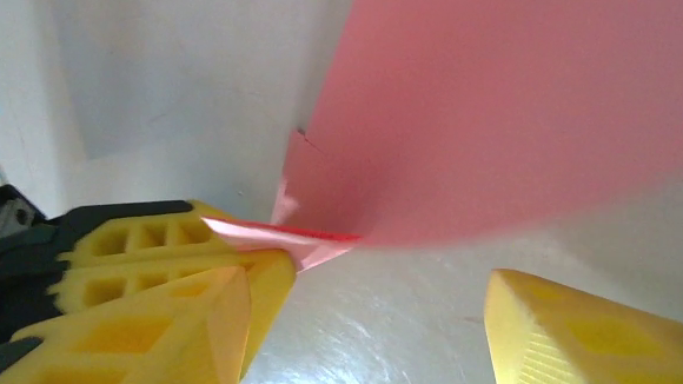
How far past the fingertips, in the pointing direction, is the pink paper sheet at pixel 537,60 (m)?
Roughly 0.022 m
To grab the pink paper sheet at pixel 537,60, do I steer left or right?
Right
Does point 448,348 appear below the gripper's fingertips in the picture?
Yes
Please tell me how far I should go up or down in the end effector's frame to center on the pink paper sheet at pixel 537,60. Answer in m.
0.041 m up
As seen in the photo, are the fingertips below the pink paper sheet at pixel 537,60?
Yes
